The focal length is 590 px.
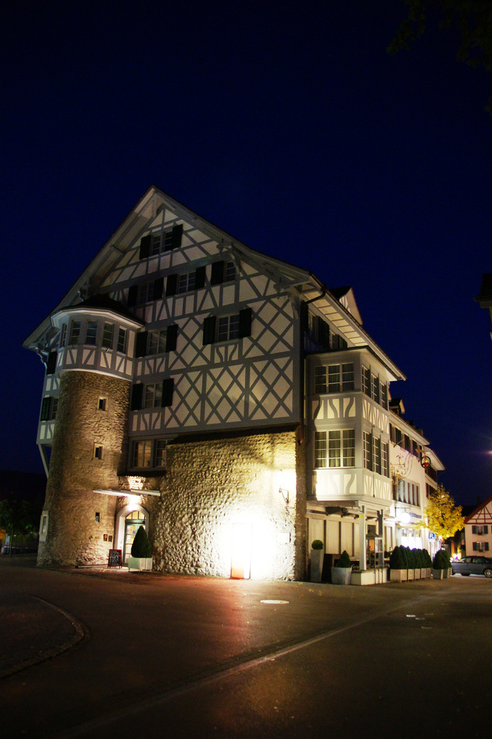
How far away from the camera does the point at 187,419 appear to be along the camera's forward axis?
25453mm

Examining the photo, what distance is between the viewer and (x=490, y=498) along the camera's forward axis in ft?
194

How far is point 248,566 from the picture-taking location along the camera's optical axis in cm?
2177

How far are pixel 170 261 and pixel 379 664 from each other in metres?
22.8

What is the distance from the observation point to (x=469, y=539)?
59.8 meters

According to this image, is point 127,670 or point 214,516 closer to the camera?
point 127,670

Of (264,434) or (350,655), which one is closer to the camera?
(350,655)

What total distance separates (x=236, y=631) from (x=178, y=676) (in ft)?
11.0

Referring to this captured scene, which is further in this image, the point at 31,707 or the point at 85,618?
the point at 85,618

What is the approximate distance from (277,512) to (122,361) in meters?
10.5

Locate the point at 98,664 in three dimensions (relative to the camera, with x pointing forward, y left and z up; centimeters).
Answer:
(724, 180, -362)

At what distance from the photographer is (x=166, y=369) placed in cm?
2673

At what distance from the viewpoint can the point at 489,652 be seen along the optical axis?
8.59 meters

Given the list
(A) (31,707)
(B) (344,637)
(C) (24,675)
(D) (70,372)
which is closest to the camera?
(A) (31,707)

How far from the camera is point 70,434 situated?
1000 inches

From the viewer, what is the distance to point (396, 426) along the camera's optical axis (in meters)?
33.4

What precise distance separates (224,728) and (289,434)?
56.4 feet

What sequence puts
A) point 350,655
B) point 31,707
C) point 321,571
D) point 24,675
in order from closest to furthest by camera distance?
point 31,707 → point 24,675 → point 350,655 → point 321,571

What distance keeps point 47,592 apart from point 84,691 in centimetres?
981

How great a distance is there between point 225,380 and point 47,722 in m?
19.7

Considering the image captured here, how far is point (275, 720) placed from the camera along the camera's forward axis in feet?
17.4

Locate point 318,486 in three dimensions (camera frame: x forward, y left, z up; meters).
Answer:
(22.48, -2.76, -4.44)

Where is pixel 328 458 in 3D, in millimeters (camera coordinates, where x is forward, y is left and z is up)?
(22547, -3133, -3407)
